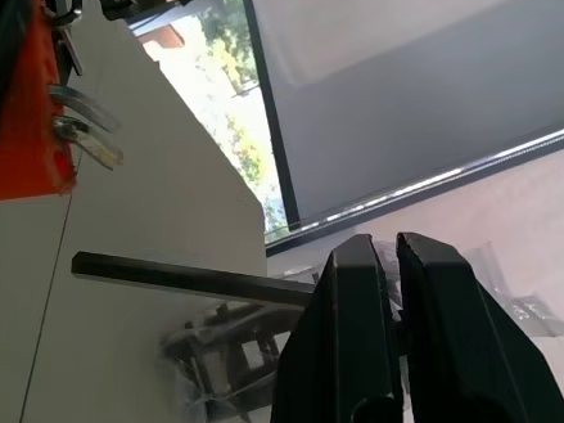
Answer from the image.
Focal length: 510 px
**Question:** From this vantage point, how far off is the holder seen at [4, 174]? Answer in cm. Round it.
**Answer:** About 10 cm from the camera.

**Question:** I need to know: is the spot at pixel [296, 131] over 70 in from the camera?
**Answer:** no

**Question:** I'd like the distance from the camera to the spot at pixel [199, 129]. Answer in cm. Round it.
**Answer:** Roughly 87 cm.

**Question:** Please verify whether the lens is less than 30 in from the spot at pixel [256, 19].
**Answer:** no

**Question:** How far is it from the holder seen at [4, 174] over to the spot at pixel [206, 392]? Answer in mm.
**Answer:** That's roughly 382 mm.

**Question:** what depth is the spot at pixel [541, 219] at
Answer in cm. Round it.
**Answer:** It's roughly 71 cm from the lens.

